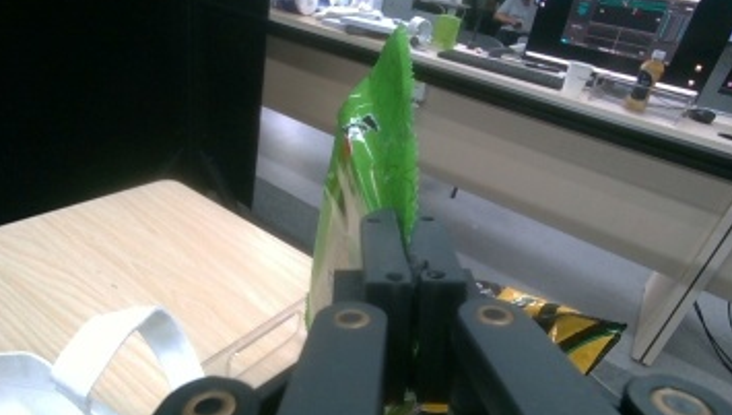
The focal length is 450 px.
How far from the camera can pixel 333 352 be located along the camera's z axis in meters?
0.062

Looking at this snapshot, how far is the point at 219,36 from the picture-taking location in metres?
1.390

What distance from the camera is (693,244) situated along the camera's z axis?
1.291 meters

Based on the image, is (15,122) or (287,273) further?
(15,122)

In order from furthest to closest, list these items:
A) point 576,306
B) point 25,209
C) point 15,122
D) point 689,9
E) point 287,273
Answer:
point 576,306 > point 689,9 > point 25,209 > point 15,122 > point 287,273

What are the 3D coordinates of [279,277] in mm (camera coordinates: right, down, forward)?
(-105, 85, 540)

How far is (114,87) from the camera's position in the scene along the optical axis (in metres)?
1.311

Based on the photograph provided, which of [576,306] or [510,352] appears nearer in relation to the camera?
[510,352]

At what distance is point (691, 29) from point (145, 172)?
1821mm

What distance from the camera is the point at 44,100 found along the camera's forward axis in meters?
1.164

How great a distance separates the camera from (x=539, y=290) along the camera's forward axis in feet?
5.694

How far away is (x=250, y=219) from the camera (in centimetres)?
162.9

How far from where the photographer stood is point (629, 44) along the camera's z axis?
1530 mm

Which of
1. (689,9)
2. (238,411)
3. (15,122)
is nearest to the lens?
(238,411)

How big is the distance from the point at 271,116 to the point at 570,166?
77.64 inches

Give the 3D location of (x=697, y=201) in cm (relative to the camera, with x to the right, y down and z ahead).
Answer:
(91.7, -1.7, 125.1)

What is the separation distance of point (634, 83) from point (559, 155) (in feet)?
1.059

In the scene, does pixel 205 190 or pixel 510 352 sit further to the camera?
pixel 205 190

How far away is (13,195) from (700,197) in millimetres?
1875

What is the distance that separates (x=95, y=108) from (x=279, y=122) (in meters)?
1.554

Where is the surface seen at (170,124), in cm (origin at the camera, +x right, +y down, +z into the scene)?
(-66.4, -27.9, 150.9)

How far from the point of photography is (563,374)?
0.058m

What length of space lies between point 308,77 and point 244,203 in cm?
56.8
